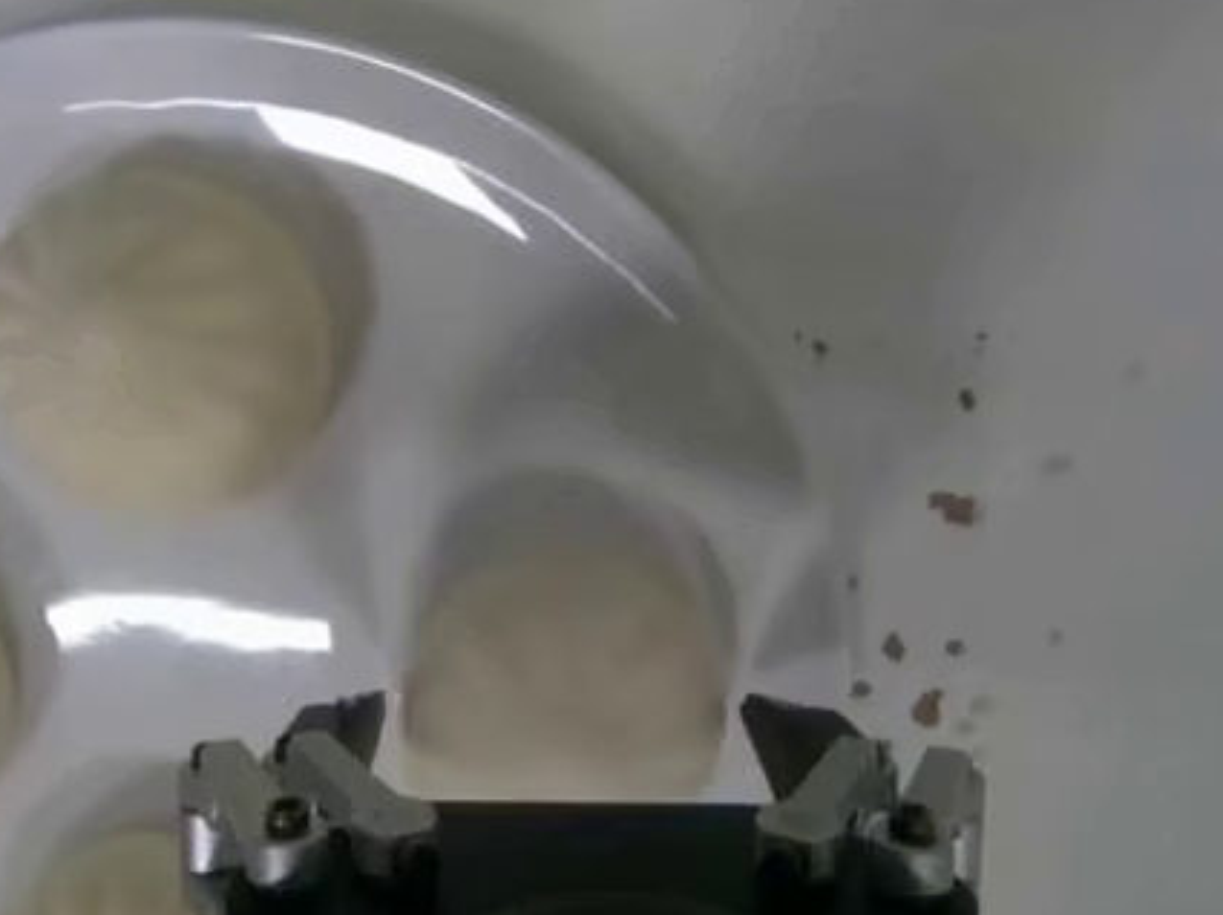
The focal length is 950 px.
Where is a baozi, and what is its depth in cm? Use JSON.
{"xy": [168, 326], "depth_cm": 19.6}
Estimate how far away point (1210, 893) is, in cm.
27.1
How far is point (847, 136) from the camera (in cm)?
25.1
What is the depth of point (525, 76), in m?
0.243
